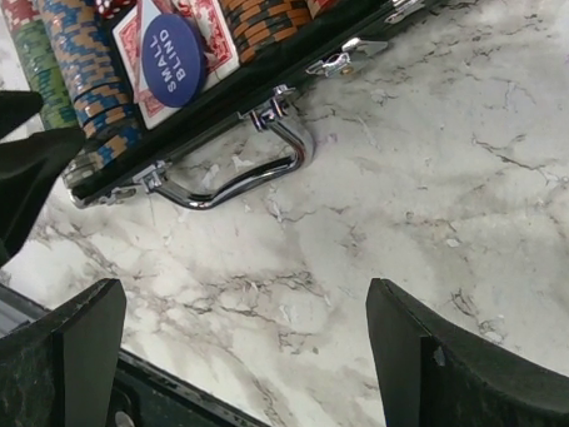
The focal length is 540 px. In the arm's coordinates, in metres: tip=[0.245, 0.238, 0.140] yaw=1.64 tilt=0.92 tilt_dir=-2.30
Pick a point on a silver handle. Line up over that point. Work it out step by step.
Silver handle: pixel (273, 118)
Where the gripper would land: (450, 207)
Offset right in the picture ≈ -0.075 m
Offset up in the picture ≈ 0.038 m
Picture right, in the arm's axes = (cos(yaw), sin(yaw)) = (cos(1.64), sin(1.64)) = (-0.069, 0.998)
Picture up, in the arm's axes = (-sin(yaw), cos(yaw)) = (-0.998, -0.069)
Move = offset right · picture right + offset up · picture up = -0.075 · (-0.069, 0.998) + 0.038 · (-0.998, -0.069) = (-0.033, -0.077) m
Target = tip + move = (0.245, 0.238) + (-0.033, -0.077) = (0.212, 0.161) m
Length of the move = √((-0.033)² + (-0.077)²) = 0.084 m
Lined up already (within 0.02 m)? 0.084 ≥ 0.02, so no
